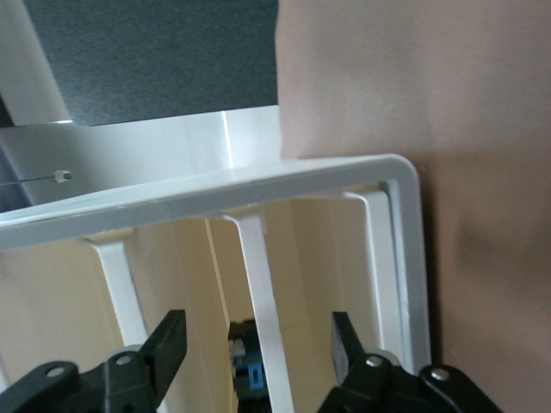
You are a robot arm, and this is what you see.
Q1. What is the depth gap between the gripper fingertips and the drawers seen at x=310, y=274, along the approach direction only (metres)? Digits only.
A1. 0.038

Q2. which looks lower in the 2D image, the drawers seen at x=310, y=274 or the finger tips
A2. the finger tips

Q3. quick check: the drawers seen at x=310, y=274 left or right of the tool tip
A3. right

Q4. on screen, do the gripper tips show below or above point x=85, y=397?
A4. above

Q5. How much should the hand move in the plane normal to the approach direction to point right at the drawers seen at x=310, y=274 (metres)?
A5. right: 0.029, up: 0.020

